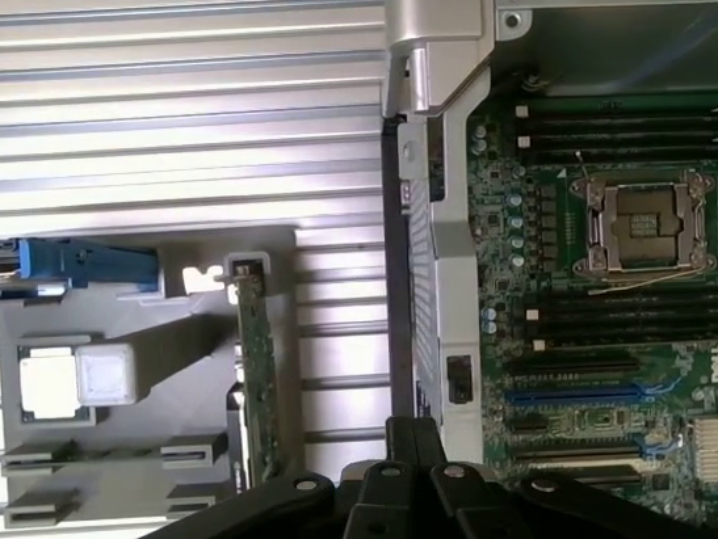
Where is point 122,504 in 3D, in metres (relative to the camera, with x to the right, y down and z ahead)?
(-0.173, 0.172, 0.380)

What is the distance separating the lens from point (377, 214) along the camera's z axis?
379mm

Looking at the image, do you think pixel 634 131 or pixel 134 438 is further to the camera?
pixel 134 438

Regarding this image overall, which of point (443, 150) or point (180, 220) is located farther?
point (180, 220)

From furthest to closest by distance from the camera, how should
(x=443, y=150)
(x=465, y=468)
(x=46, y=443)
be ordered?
(x=46, y=443)
(x=443, y=150)
(x=465, y=468)

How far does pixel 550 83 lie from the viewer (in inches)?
13.21

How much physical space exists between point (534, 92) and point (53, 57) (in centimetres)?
34.6

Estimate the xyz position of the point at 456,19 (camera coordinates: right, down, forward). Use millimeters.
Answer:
(39, -101, 207)

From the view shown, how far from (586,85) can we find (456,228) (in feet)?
0.637

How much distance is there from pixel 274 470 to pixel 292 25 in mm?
313

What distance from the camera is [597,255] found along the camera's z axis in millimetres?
348

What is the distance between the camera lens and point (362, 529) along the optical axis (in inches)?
3.45

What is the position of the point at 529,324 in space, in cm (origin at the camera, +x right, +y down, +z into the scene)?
(11.3, 3.7, 34.0)

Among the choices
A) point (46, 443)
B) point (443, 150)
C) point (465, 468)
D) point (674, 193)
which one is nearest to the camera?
point (465, 468)

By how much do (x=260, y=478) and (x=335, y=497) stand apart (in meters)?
0.228

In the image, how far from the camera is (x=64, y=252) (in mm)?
238

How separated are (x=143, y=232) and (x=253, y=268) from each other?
10.5 centimetres

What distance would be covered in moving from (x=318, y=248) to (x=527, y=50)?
0.190 m

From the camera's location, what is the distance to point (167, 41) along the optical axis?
0.382 meters

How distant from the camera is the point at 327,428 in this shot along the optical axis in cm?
38.1

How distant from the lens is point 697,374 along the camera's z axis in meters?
0.353

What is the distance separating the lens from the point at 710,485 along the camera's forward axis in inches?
13.89
